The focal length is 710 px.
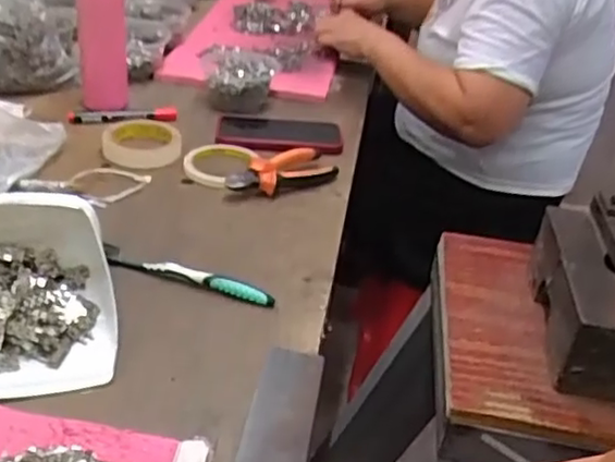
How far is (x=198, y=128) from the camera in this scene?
3.313 ft

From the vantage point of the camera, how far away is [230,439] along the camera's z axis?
516 mm

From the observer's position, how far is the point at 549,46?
1.058 m

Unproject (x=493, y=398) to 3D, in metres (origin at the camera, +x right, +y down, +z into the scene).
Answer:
(0.163, 0.147, 0.638)

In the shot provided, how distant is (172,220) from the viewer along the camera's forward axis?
0.750 meters

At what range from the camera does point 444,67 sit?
45.18 inches

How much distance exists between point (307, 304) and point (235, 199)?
192 mm

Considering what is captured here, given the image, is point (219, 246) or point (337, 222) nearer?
point (219, 246)

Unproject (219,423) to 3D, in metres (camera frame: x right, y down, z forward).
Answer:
(-0.066, 0.144, 0.525)

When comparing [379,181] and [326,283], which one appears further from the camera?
[379,181]

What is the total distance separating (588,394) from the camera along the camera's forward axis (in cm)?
64.9

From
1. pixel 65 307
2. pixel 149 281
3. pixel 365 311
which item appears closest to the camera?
pixel 65 307

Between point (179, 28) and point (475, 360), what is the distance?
30.76 inches

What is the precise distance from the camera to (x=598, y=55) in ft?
3.778

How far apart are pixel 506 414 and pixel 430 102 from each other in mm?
602

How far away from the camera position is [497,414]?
2.054 feet

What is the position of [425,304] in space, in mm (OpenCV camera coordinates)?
(144, 91, 893)

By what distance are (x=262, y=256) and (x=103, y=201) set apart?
0.194m

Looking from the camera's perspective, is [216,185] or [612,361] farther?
[216,185]

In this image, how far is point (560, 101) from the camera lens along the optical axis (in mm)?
1161

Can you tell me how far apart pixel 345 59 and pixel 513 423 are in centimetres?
79.5

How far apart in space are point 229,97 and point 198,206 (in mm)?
267

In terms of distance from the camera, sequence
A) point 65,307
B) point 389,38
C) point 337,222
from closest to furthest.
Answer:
point 65,307
point 337,222
point 389,38
